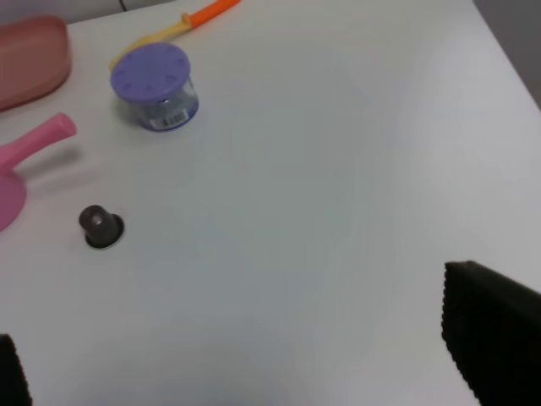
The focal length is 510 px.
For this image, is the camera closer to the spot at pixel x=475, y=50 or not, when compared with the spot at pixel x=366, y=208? no
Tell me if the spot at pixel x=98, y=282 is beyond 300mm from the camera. yes
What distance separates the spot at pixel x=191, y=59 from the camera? 606mm
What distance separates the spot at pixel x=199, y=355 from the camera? 387mm
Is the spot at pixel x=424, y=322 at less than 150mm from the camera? no
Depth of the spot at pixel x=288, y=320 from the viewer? 396mm
